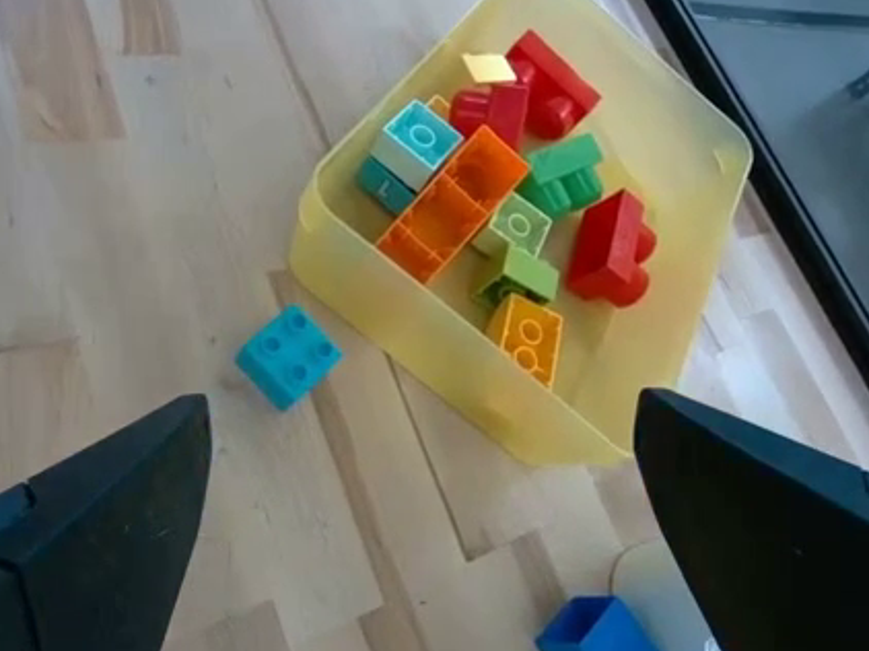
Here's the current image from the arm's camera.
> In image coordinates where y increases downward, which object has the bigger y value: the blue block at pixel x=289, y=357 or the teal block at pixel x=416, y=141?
the blue block
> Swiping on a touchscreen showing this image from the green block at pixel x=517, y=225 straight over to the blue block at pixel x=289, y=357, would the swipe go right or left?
left
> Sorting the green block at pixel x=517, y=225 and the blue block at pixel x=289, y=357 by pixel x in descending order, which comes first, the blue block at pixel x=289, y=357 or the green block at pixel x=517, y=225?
the green block
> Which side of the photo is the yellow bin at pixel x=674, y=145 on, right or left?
right
